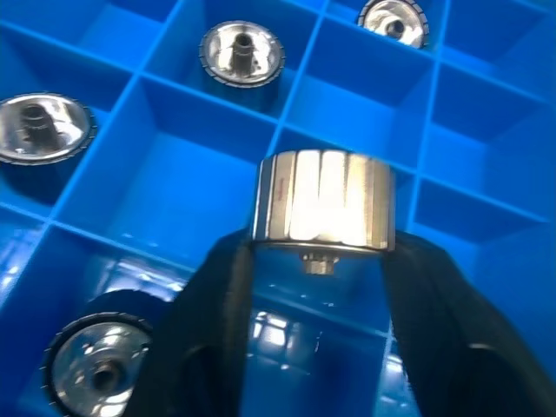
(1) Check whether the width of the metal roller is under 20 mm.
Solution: Nope
